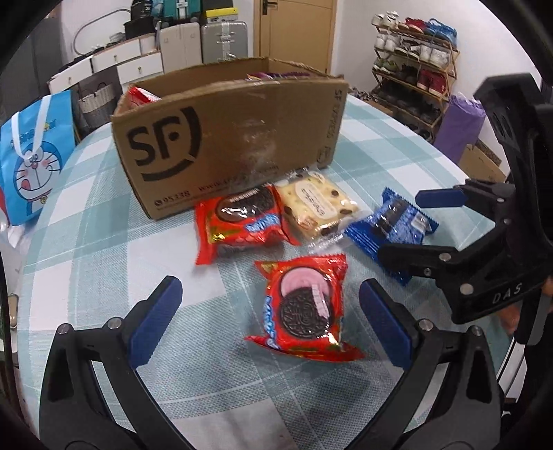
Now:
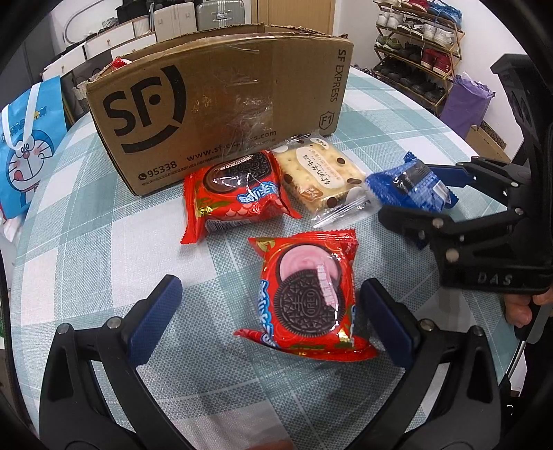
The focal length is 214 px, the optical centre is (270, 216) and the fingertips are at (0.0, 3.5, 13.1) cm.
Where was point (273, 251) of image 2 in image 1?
[275, 272]
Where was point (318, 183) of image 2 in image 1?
[314, 214]
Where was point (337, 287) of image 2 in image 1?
[328, 301]
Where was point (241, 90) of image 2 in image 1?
[248, 130]
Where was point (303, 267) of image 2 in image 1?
[301, 285]
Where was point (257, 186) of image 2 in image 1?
[262, 217]
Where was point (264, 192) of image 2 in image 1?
[269, 223]
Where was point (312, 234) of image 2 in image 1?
[309, 258]
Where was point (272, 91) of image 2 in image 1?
[276, 130]
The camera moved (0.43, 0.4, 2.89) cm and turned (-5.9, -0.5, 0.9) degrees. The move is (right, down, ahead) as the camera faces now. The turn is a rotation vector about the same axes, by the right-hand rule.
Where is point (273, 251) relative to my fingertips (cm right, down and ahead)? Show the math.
Match in image 1: (275, 272)
Lens distortion: small
Without the rotation = (275, 272) rotated by (5.9, 0.5, -0.9) degrees = (277, 249)
Disparity in x = 277 − 273 = 4 px, too small to triangulate
Estimated depth ≈ 12.9 cm
Right of the camera = (x − centre x) × depth ÷ focal length = (273 − 270) × 12.9 ÷ 214 = 0.2 cm
Down from the camera = (y − centre y) × depth ÷ focal length = (251 − 216) × 12.9 ÷ 214 = 2.1 cm
Offset = (right, down, depth) − fingertips = (0.2, 2.1, 12.9) − (0.0, 3.5, 13.1) = (0.2, -1.4, -0.2) cm
Between the fingers? maybe
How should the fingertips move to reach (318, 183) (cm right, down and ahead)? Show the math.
Match in image 1: (314, 214)
Lens distortion: small
Without the rotation = (314, 214) rotated by (5.9, 0.5, -0.9) degrees = (316, 191)
Disparity in y = 191 − 183 = 8 px, too small to triangulate
Estimated depth ≈ 18.3 cm
Right of the camera ≈ 4.3 cm
Down from the camera ≈ -2.9 cm
Offset = (right, down, depth) − fingertips = (4.3, -2.9, 18.3) − (0.0, 3.5, 13.1) = (4.3, -6.4, 5.2) cm
Between the fingers? no
